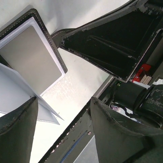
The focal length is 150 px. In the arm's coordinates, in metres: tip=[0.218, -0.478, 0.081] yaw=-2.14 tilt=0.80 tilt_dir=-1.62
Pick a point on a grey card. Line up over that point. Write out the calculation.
Grey card: at (30, 58)
Going straight down, the gripper lands at: (33, 79)
Error right in the image ≈ 0.000 m
Error up in the image ≈ 0.028 m
Image right, in the arm's axes = (cos(yaw), sin(yaw)) = (cos(-2.14), sin(-2.14)) = (-0.539, -0.842)
Image up, in the arm's axes = (-sin(yaw), cos(yaw)) = (0.842, -0.539)
Move = error right × image right + error up × image up = 0.000 × (-0.539, -0.842) + 0.028 × (0.842, -0.539) = (0.024, -0.015) m
Target = tip + move = (0.218, -0.478) + (0.024, -0.015) = (0.242, -0.493) m
Length of the move = √(0.024² + (-0.015)²) = 0.028 m
Lined up before the move (within 0.02 m)? 0.028 ≥ 0.02, so no
